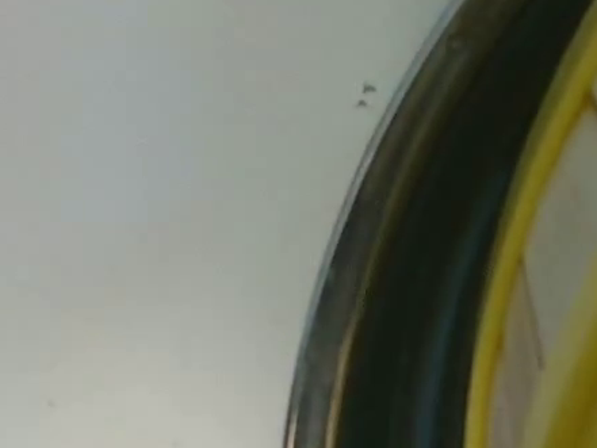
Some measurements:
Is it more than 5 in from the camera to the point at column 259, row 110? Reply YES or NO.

YES

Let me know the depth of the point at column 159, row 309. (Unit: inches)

8.7 in

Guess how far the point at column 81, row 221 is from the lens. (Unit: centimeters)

22.1 cm

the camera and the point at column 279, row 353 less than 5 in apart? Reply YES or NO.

NO

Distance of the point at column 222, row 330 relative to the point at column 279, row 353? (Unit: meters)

0.011 m

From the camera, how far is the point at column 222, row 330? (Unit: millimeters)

221 mm

